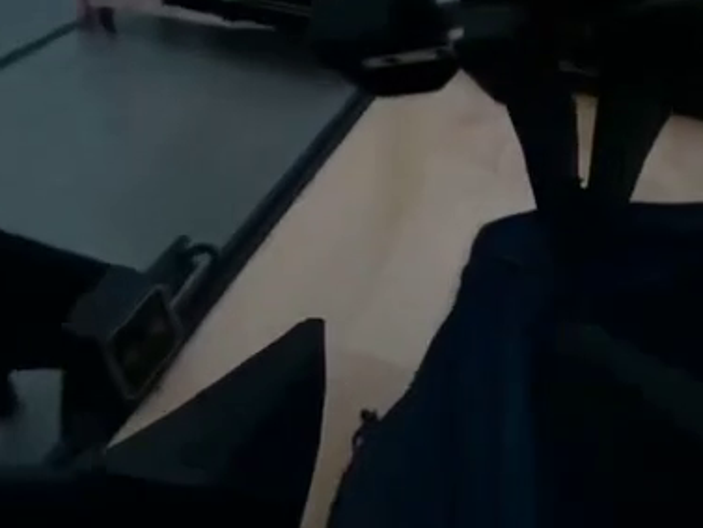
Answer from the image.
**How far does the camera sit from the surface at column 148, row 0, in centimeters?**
Approximately 233.2 centimeters.

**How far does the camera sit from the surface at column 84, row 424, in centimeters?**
Approximately 28.0 centimeters.

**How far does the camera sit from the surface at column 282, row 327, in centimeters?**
Approximately 33.3 centimeters.

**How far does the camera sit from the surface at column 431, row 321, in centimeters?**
Approximately 34.0 centimeters.

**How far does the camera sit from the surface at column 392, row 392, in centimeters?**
Approximately 30.5 centimeters.

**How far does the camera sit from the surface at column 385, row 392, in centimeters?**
Approximately 30.5 centimeters.

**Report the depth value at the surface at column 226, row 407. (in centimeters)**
Estimated at 7.3 centimeters.

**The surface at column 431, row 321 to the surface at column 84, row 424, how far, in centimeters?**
Just about 18.0 centimeters.

